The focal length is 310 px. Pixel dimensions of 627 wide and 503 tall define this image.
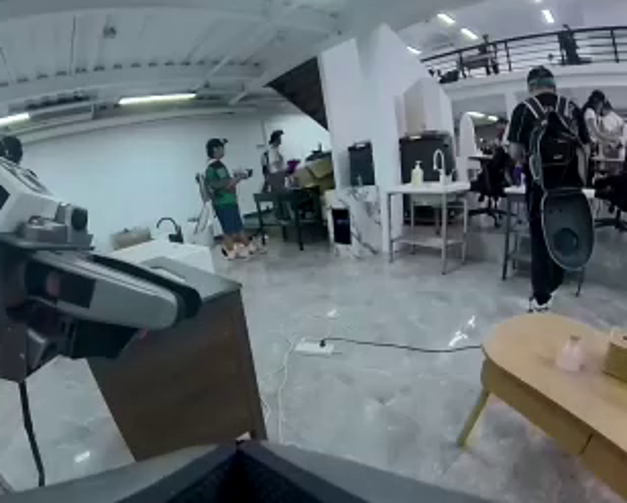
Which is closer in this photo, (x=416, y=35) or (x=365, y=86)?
(x=365, y=86)

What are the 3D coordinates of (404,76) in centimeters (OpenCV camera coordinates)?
(167.7, -308.0, 532.2)

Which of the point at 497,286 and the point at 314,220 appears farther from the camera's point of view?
the point at 314,220

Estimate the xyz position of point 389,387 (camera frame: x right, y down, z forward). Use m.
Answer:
(0.436, 0.720, 1.594)

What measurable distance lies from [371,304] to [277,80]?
4.42 m

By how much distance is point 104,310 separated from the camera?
5.96 inches

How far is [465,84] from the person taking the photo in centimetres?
790.6

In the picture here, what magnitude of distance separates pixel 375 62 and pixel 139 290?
4287 mm

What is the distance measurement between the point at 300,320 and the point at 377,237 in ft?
6.29

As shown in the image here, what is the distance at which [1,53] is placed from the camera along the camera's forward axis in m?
1.91

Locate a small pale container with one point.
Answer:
[566,355]

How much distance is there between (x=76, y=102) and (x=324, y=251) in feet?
14.47

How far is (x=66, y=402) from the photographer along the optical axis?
143.1 centimetres

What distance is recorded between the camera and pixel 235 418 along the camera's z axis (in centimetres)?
100.4

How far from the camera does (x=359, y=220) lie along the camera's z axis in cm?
392.7

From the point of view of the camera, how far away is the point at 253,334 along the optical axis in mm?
2280

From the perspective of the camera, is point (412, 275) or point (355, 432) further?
point (412, 275)

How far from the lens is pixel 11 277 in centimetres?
13.3
